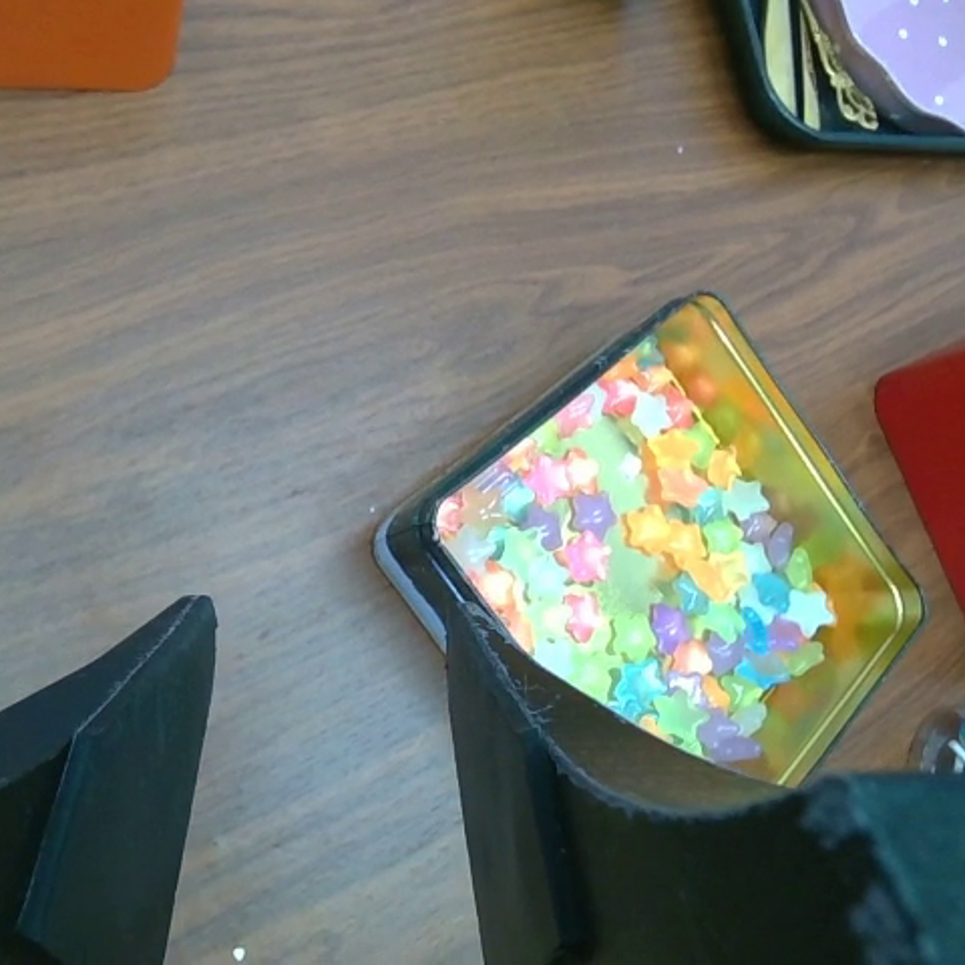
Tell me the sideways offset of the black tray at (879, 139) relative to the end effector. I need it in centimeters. Roughly 28.6 centimeters right.
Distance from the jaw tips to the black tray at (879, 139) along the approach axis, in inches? 13.4 inches or so.
